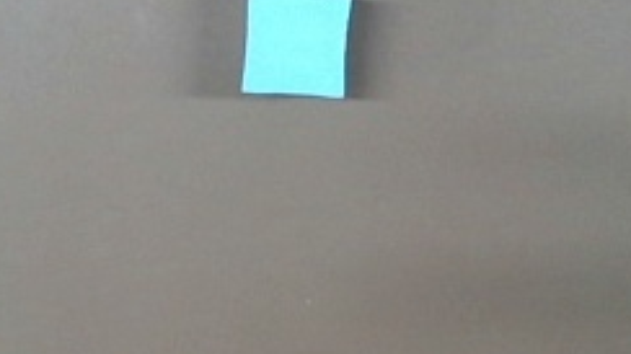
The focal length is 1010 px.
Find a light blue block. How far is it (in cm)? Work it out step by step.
Location: (296, 27)
Opposite edges: (245, 39), (344, 45)
Apparent size = √((344 − 245)² + (45 − 39)²) = 99 px
True size ≈ 5.5 cm
Depth = focal length × true size ÷ apparent size = 1010 × 5.5 ÷ 99 = 56.1 cm
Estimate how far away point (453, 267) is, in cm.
64.6
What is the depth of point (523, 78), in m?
0.626
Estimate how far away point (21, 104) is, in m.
0.638
